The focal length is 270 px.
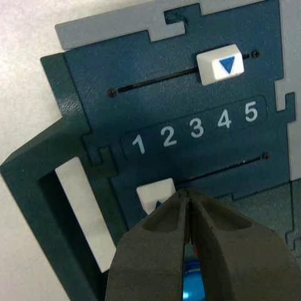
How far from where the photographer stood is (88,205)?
0.235 meters

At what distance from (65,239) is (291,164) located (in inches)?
5.32

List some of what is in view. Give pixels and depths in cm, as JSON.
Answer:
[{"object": "bottom slider", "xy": [156, 193], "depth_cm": 14.7}]

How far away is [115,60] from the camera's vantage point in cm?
12.2

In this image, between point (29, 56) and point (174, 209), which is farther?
point (29, 56)

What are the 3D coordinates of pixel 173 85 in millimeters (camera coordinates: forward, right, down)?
(129, 11, -31)

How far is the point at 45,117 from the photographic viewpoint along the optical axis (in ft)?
0.682

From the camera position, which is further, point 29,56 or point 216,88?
point 29,56

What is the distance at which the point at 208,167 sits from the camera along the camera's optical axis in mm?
147

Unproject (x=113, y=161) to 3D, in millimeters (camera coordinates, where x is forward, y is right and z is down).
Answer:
(138, -18, 6)

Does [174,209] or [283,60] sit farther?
[283,60]

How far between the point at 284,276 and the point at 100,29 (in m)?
0.112

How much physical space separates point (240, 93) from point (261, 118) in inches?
0.76

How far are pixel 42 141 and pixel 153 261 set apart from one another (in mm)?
85

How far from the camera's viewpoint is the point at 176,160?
0.143 m

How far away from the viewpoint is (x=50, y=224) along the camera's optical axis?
0.477 ft

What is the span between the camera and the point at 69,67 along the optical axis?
120 mm

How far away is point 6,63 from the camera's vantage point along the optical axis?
19.2 cm
